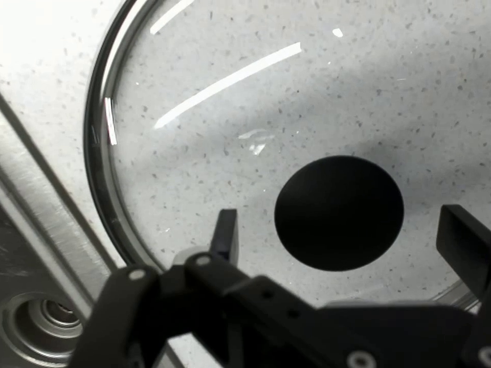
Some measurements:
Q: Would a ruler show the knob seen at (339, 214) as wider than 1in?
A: Yep.
